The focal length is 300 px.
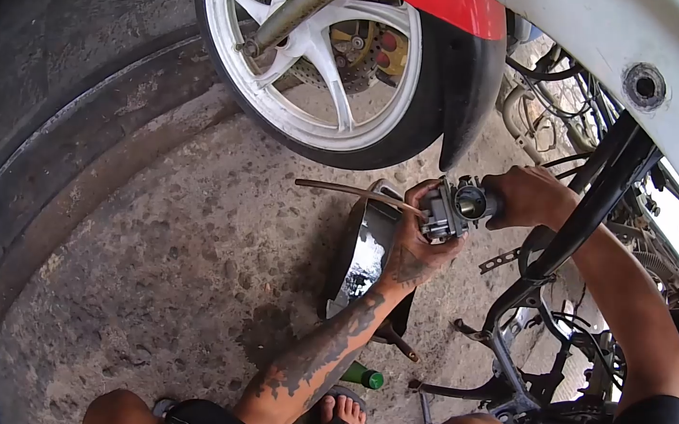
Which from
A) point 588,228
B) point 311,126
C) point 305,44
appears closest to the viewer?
point 588,228

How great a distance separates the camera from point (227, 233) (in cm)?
56.3

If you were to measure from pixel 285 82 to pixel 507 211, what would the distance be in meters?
0.634

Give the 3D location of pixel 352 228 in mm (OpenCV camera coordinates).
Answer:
(25, 33, 589)

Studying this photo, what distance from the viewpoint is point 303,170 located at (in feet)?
2.177

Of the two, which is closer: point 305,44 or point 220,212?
point 305,44

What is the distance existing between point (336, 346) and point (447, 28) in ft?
1.163

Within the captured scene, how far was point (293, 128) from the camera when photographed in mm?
568

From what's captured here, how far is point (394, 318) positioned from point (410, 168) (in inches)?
16.13

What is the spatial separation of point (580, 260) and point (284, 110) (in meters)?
0.562

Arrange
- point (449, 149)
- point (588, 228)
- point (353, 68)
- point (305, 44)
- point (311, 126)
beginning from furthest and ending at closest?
point (311, 126)
point (353, 68)
point (305, 44)
point (449, 149)
point (588, 228)

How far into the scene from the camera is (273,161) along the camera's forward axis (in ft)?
2.094

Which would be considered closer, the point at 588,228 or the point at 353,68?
the point at 588,228

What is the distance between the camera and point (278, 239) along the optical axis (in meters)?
0.605

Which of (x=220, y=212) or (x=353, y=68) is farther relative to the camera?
(x=220, y=212)

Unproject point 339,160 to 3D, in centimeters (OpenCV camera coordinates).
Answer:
(-0.1, -9.2, 52.1)

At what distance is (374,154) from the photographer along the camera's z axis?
1.460 ft

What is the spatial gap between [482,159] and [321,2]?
0.850 m

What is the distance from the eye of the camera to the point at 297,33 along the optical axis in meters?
0.369

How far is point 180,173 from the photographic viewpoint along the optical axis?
21.21 inches

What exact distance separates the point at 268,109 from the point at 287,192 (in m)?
0.183

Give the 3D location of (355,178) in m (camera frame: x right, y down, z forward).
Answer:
(0.037, -0.082, 0.713)

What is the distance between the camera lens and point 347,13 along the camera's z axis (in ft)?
1.040
